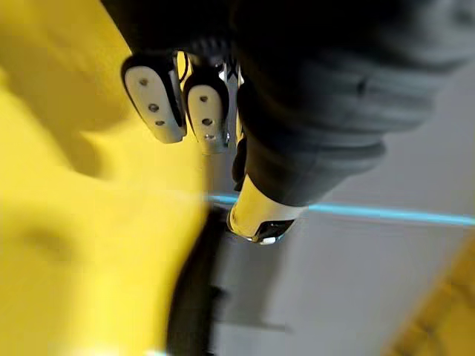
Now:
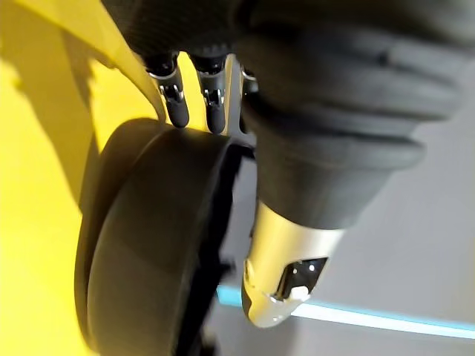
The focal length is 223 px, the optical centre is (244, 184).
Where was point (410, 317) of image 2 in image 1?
[401, 211]
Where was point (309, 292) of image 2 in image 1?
on the gripper
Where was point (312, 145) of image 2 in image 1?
moved
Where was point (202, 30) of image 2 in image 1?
on the gripper
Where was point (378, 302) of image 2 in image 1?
[373, 198]
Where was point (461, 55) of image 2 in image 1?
on the gripper
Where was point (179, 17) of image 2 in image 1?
on the gripper
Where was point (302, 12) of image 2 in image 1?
on the gripper
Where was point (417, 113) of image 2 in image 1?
on the gripper
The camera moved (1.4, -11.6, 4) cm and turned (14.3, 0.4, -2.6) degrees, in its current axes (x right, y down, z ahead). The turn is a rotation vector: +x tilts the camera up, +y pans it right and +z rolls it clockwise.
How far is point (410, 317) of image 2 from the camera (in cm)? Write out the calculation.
Match in image 1: (401, 211)
Lens distortion: small
Corrected for the turn = (401, 211) rotated by (-14.3, -0.4, 2.6) degrees = (407, 278)
Parallax in y = 278 - 317 = -39 px
Pixels from centre = 278 - 184 = 94 px
Depth = (focal length · move down - pixels from centre · move ahead) / parallax = (223 · (-11.6) - 94 · 4) / (-39) = (-2586.8 - 376) / (-39) = -2962.8 / (-39) = 76.0 cm
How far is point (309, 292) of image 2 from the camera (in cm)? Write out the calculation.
Match in image 1: it moves with the camera, so can't triangulate
Depth ≈ 10.2 cm
